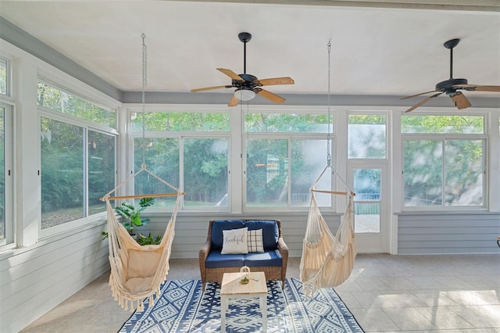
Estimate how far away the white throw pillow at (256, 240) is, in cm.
343.9
